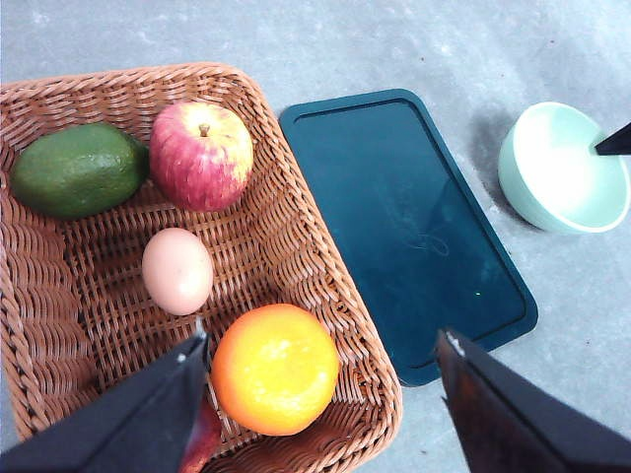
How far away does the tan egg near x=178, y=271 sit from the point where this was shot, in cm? roughly 28 cm
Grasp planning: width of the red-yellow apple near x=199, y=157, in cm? roughly 7 cm
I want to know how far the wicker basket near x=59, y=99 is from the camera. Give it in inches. roughly 12 in
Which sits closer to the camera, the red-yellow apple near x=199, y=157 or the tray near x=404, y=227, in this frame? the red-yellow apple
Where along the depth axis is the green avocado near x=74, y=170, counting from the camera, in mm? roughly 279 mm
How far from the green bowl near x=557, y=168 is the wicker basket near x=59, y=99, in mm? roughly 479 mm
